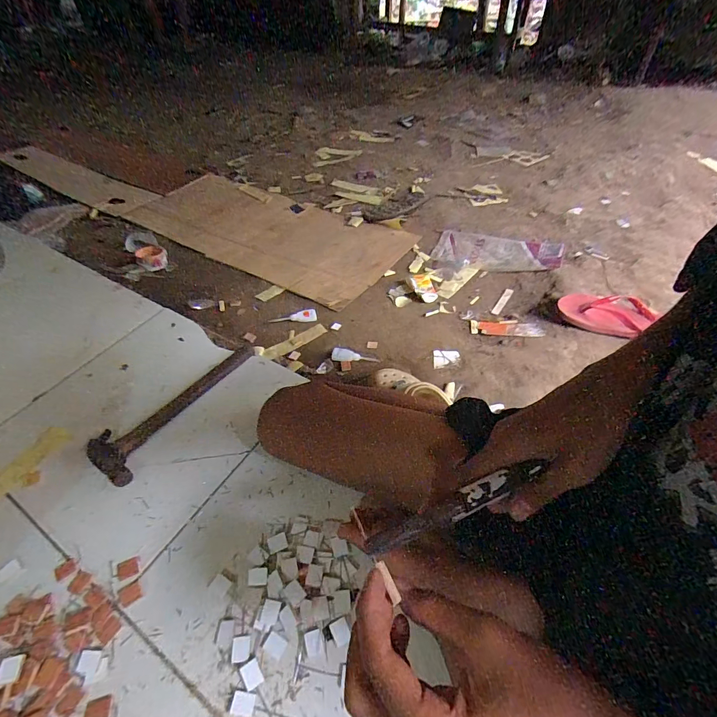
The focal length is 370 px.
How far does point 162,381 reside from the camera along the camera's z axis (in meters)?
0.676

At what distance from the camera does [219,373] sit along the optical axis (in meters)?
0.673

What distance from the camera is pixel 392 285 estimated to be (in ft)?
3.529

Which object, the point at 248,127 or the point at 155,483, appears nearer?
the point at 155,483

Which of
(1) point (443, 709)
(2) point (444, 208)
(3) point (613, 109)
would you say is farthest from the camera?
(3) point (613, 109)

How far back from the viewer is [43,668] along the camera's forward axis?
1.329 ft

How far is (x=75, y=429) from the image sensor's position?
612mm

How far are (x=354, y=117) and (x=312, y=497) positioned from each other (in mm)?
2026

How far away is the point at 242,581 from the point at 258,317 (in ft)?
2.055

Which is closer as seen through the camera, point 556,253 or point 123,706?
point 123,706

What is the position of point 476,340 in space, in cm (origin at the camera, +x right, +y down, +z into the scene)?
(28.2, -4.3, 89.6)

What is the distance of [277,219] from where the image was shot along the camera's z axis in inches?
54.01

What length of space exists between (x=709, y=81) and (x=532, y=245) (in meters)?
1.519

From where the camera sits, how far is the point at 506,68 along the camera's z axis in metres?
2.228

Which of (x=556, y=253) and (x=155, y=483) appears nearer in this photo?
(x=155, y=483)

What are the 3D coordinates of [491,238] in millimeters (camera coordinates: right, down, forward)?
(427, -383, 1196)

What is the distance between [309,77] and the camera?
5.664ft

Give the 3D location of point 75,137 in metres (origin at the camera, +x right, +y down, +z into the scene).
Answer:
(-1.120, -0.875, 1.478)

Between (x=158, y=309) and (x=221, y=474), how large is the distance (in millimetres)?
435

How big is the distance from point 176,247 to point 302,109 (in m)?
1.250

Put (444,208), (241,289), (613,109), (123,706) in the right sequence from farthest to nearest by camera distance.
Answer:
1. (613,109)
2. (444,208)
3. (241,289)
4. (123,706)

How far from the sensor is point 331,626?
425mm

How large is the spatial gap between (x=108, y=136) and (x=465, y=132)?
153.7 centimetres
